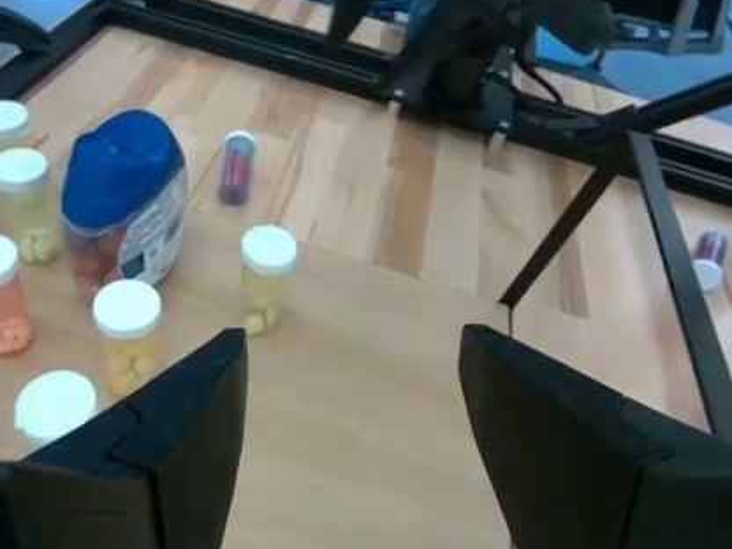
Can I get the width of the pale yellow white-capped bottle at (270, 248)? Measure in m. 0.022 m
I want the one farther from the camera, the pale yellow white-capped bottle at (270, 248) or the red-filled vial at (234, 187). the red-filled vial
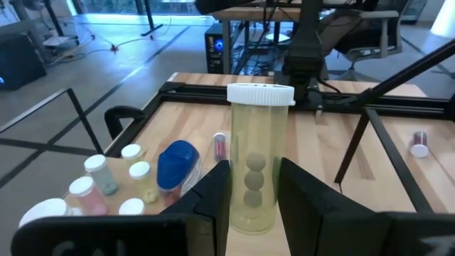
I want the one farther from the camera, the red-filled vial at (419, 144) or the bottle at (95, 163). the red-filled vial
